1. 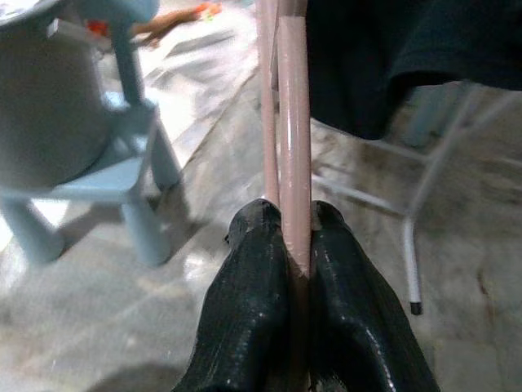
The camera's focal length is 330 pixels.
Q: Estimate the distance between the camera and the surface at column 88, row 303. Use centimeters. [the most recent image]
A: approx. 76.1 cm
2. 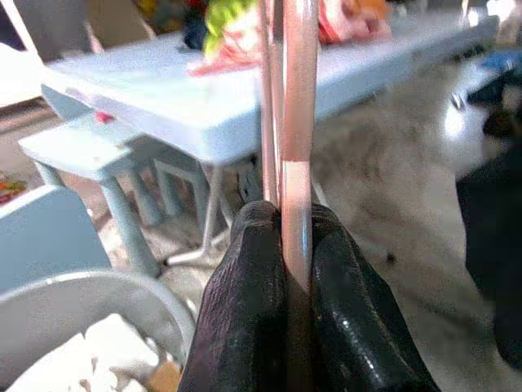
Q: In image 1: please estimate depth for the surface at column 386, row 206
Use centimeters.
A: approx. 86.4 cm
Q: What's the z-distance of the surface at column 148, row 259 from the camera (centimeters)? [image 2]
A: approx. 109.8 cm
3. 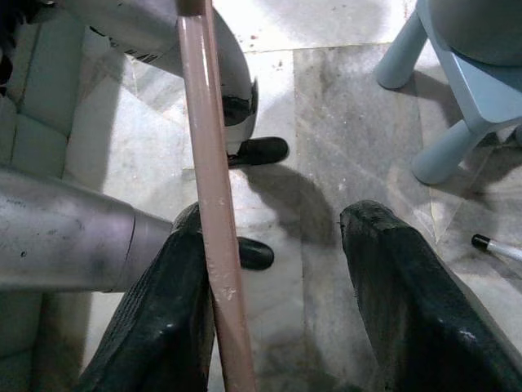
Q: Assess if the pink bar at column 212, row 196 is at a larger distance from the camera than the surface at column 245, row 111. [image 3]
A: no
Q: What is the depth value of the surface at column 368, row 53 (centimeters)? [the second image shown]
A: approx. 50.8 cm
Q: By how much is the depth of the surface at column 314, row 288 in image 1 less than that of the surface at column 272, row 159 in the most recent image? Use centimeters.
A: 72.1 cm
